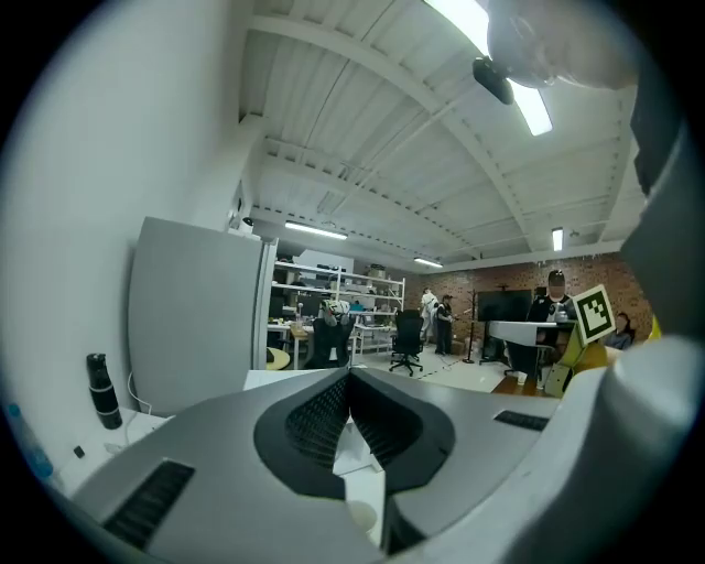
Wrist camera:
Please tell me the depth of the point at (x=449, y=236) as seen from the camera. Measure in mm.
about 3431 mm
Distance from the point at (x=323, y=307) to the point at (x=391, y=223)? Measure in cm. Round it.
about 236 cm
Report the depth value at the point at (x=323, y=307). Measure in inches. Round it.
about 77 in
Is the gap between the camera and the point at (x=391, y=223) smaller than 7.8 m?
yes
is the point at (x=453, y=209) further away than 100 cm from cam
yes
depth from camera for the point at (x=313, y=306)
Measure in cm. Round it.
about 282 cm
